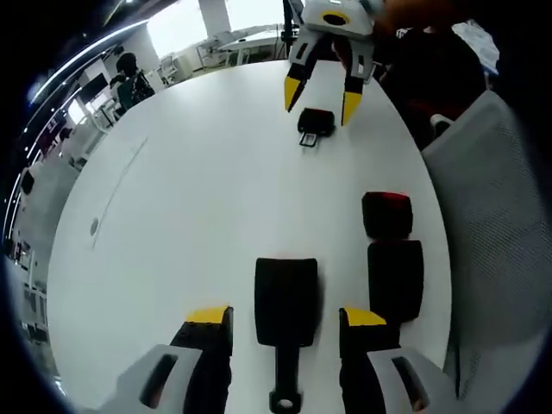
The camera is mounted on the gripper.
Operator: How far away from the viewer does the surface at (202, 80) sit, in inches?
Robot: 17.1 in
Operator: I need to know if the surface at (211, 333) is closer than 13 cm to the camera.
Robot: Yes
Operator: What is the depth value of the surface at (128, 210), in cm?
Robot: 21.8 cm
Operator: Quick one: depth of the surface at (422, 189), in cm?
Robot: 19.0 cm
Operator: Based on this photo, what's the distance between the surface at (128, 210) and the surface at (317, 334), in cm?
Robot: 31.6 cm
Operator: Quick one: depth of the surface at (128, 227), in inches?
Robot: 8.0 in
